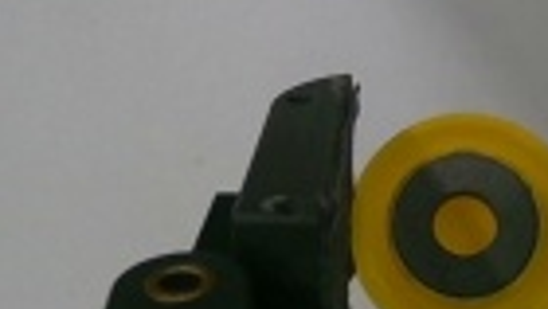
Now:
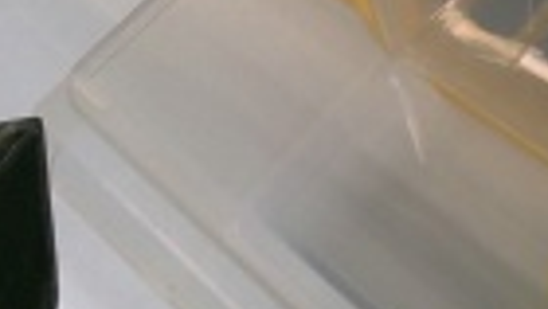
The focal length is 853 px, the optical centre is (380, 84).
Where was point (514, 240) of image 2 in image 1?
out of view
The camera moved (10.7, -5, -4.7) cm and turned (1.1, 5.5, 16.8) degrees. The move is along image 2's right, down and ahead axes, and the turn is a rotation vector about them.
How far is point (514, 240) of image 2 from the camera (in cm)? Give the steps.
Same point in image 1: out of view, so can't triangulate
Estimated depth: about 22.3 cm
